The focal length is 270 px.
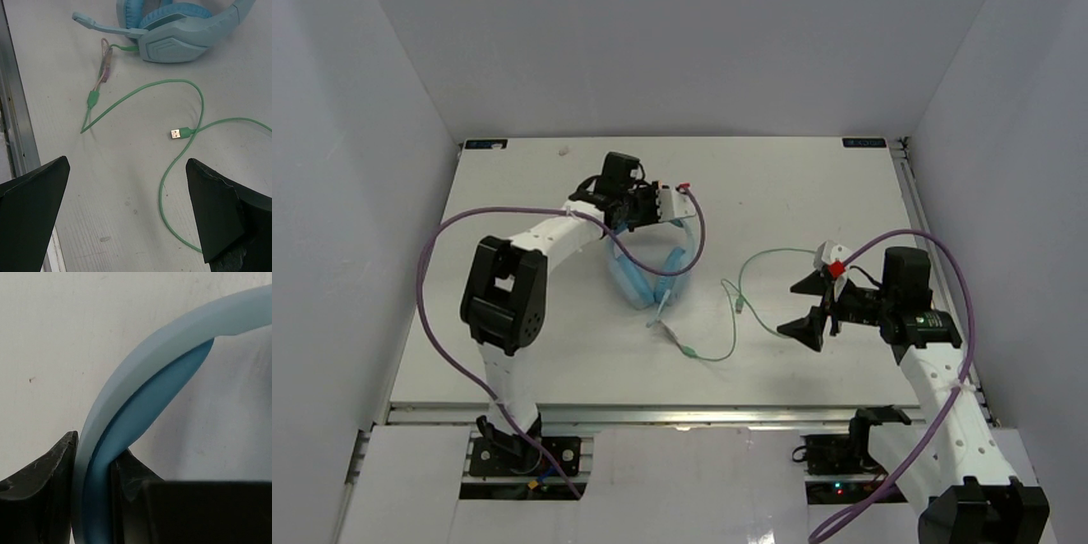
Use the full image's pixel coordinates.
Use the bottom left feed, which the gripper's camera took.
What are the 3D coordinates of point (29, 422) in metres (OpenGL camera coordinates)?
(-0.114, -0.016, -0.282)

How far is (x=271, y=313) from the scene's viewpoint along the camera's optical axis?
101 millimetres

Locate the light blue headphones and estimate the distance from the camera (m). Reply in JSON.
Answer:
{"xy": [164, 344], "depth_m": 0.109}

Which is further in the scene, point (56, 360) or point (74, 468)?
point (56, 360)

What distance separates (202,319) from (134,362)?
3.1 cm

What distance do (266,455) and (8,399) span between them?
0.253 metres

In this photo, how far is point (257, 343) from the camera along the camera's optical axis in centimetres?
18.3

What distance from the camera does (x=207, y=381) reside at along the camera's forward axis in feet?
0.653

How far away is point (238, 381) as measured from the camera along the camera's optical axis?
19.1 cm

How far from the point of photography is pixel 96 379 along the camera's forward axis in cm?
23.8

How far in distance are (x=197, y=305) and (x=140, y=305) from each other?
43 millimetres

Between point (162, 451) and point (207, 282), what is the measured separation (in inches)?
4.98

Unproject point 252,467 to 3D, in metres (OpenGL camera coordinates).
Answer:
(0.079, -0.041, -0.196)

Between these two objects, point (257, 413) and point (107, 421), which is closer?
point (107, 421)

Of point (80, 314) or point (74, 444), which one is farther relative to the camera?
point (80, 314)

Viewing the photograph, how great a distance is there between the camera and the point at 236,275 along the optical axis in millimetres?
181

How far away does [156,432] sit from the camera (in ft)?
0.728

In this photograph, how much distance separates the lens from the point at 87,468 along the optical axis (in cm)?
11.5
